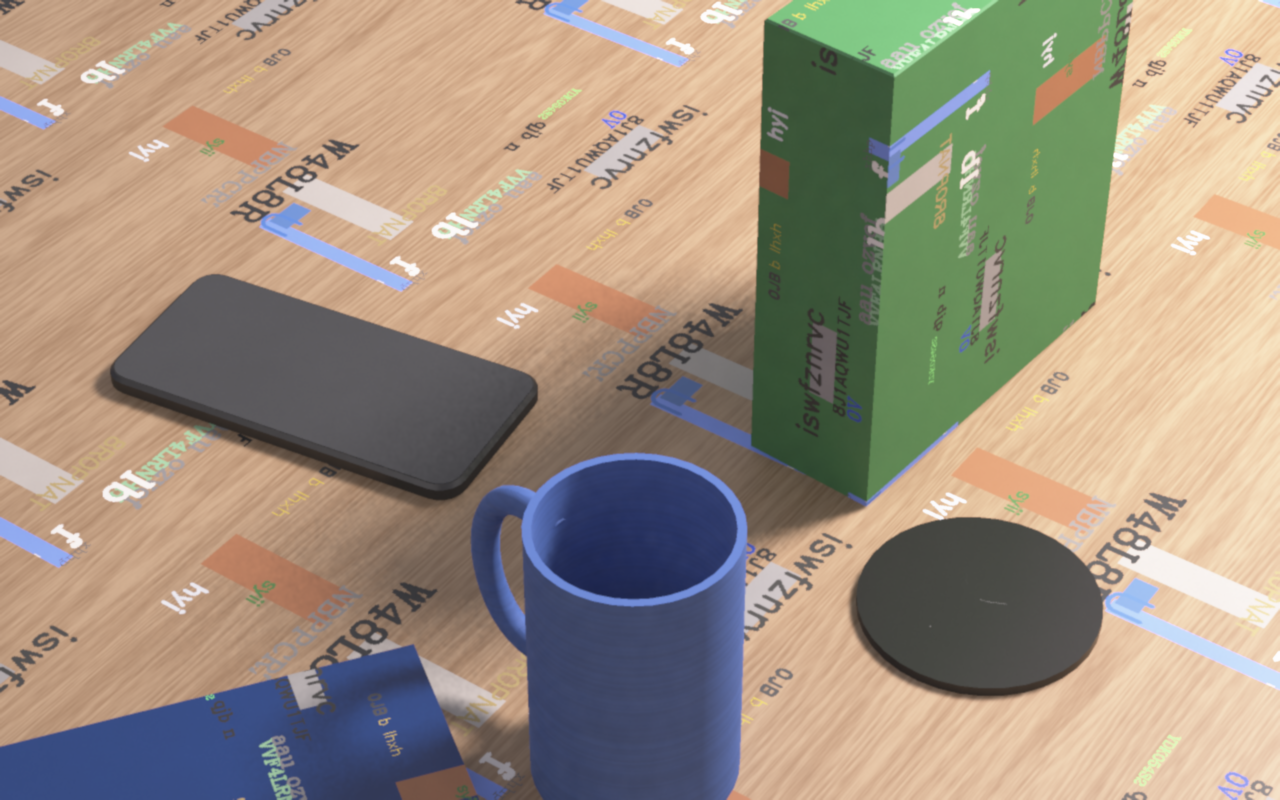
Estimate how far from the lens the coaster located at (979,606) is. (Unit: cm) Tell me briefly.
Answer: About 106.6 centimetres from the camera.
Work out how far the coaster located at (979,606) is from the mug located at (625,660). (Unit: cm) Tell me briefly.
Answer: Looks like 18.4 centimetres.
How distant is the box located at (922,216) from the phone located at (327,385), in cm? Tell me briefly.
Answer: 25.4 centimetres or so.
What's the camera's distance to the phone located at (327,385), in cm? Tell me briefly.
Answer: Somewhere near 115.5 centimetres.
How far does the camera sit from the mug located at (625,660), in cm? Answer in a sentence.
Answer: That's 93.3 centimetres.
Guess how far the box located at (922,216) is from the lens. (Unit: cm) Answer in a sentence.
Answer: It's roughly 104.7 centimetres from the lens.
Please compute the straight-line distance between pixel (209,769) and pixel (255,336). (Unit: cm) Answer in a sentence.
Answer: The distance is about 23.6 centimetres.
